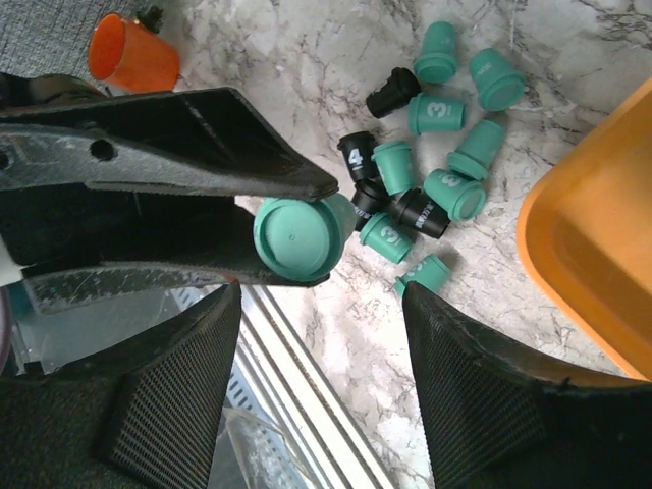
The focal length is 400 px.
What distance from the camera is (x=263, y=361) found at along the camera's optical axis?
449 millimetres

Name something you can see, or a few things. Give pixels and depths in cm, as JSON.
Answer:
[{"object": "glossy orange basket", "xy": [596, 233], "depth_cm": 28.6}, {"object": "marble-patterned table", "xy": [307, 61], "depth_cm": 43.6}]

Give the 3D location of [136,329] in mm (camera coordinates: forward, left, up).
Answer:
(592, 286, -123)

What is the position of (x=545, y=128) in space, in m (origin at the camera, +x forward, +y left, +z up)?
(0.310, -0.170, 0.092)

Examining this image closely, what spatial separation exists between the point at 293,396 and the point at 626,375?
29.5 centimetres

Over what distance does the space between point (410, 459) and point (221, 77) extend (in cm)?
48.3

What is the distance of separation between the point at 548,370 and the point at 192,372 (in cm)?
7.6

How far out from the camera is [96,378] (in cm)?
6.2

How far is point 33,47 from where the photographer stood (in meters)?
0.555

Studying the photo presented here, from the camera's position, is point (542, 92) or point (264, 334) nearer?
point (542, 92)

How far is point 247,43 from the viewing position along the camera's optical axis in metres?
0.487

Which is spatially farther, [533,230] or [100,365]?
[533,230]

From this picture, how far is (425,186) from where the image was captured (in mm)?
338

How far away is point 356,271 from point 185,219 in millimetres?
222

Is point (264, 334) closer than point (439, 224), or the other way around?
point (439, 224)

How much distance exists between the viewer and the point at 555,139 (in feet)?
1.002

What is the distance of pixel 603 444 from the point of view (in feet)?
0.158

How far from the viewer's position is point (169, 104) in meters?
0.164
